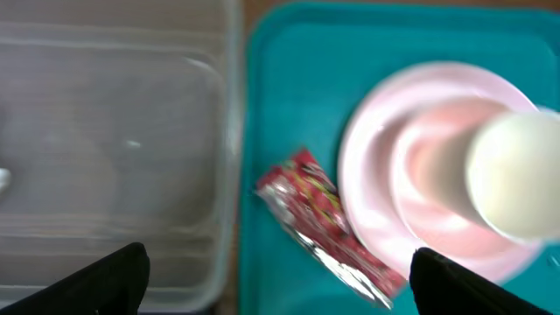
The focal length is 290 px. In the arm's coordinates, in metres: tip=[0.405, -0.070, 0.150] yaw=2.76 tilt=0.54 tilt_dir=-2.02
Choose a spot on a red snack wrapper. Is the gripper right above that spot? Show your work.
Red snack wrapper: at (296, 189)
Going straight down, the gripper lands at: (272, 213)
Offset right in the image: about 0.018 m
Offset up in the image: about 0.019 m
Image right, in the arm's axes = (cos(yaw), sin(yaw)) = (cos(2.76), sin(2.76)) = (-0.928, 0.372)
Image up, in the arm's axes = (-sin(yaw), cos(yaw)) = (-0.372, -0.928)
Move = offset right * image right + offset up * image up = 0.018 * (-0.928, 0.372) + 0.019 * (-0.372, -0.928) = (-0.024, -0.011) m
New position = tip + move = (0.405, -0.070) + (-0.024, -0.011) = (0.381, -0.081) m
Length of the move = sqrt((-0.024)^2 + (-0.011)^2) = 0.026 m
Lined up (within 0.02 m)? 0.026 >= 0.02, so no
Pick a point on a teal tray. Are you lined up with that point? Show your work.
Teal tray: at (327, 48)
Going straight down, the gripper lands at: (272, 213)
Offset right in the image: about 0.047 m
Offset up in the image: about 0.146 m
Image right, in the arm's axes = (cos(yaw), sin(yaw)) = (cos(2.76), sin(2.76)) = (-0.928, 0.372)
Image up, in the arm's axes = (-sin(yaw), cos(yaw)) = (-0.372, -0.928)
Move = offset right * image right + offset up * image up = 0.047 * (-0.928, 0.372) + 0.146 * (-0.372, -0.928) = (-0.098, -0.118) m
New position = tip + move = (0.405, -0.070) + (-0.098, -0.118) = (0.307, -0.188) m
Length of the move = sqrt((-0.098)^2 + (-0.118)^2) = 0.153 m
Lined up (within 0.02 m)? 0.153 >= 0.02, so no
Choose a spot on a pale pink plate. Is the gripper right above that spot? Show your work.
Pale pink plate: at (426, 83)
Going straight down, the gripper lands at: (272, 213)
Offset right in the image: about 0.131 m
Offset up in the image: about 0.112 m
Image right, in the arm's axes = (cos(yaw), sin(yaw)) = (cos(2.76), sin(2.76)) = (-0.928, 0.372)
Image up, in the arm's axes = (-sin(yaw), cos(yaw)) = (-0.372, -0.928)
Move = offset right * image right + offset up * image up = 0.131 * (-0.928, 0.372) + 0.112 * (-0.372, -0.928) = (-0.163, -0.055) m
New position = tip + move = (0.405, -0.070) + (-0.163, -0.055) = (0.242, -0.125) m
Length of the move = sqrt((-0.163)^2 + (-0.055)^2) = 0.172 m
Lined up (within 0.02 m)? 0.172 >= 0.02, so no
